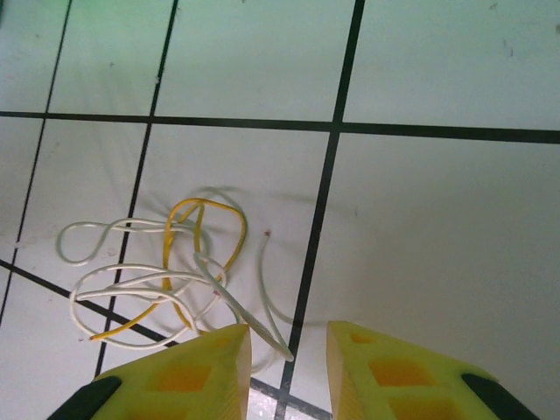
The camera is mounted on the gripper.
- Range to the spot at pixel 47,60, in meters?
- 0.228 m.
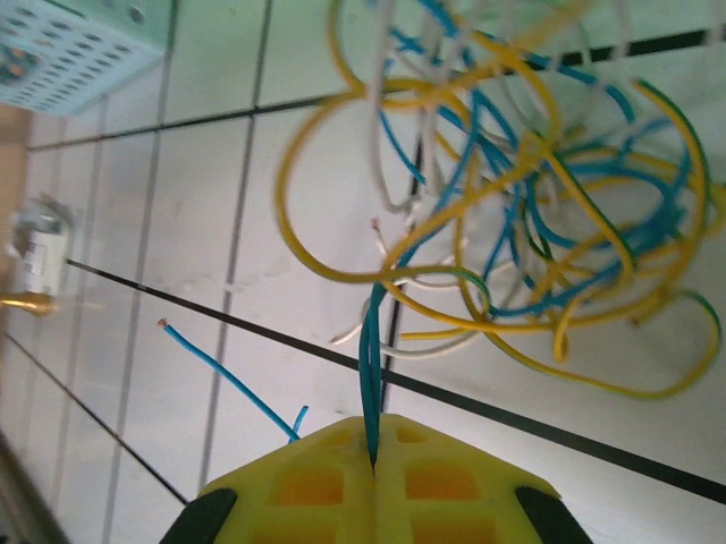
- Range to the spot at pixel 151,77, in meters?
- 0.289 m.
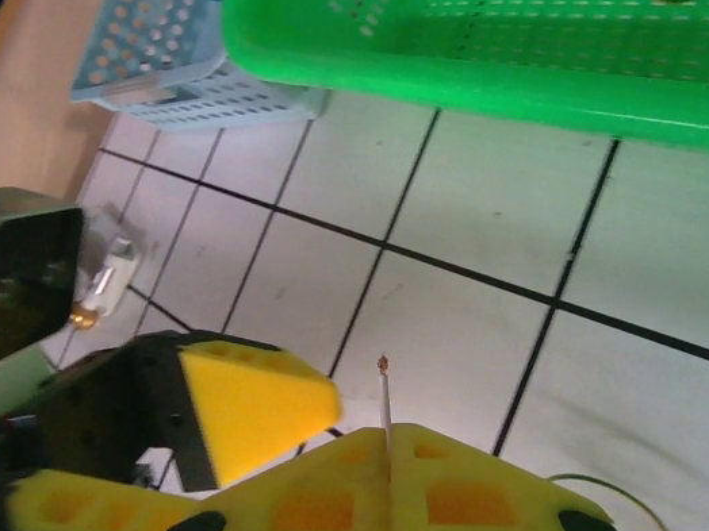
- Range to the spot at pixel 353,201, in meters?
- 0.312 m.
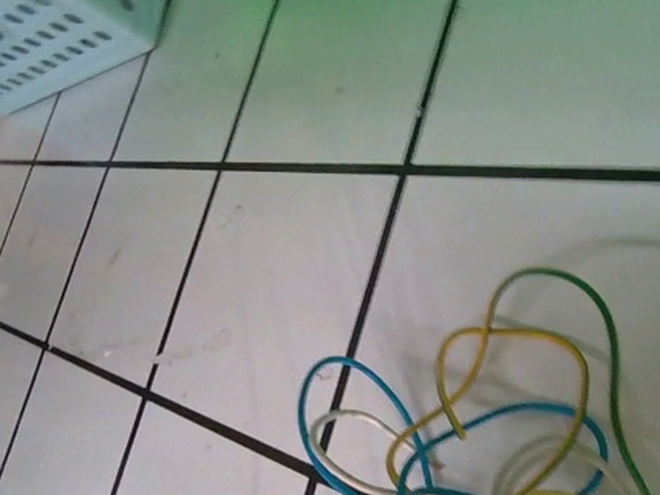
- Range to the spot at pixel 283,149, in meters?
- 0.246 m.
